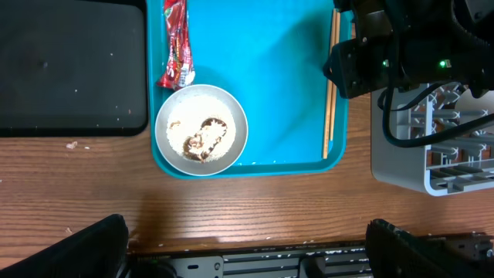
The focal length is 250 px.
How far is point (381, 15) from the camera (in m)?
0.274
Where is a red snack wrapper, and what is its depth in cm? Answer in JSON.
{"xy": [177, 78], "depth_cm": 33.6}
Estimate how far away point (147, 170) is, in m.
0.360
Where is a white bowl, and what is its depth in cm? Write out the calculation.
Location: (194, 168)
Edges: (156, 130), (247, 130)
Span in the image = 247 − 156 = 91 px
Actual span ≈ 12.2 cm
Distance = focal length × actual span / span in the image = 250 × 12.2 / 91 = 33.5 cm
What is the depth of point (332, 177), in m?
0.429
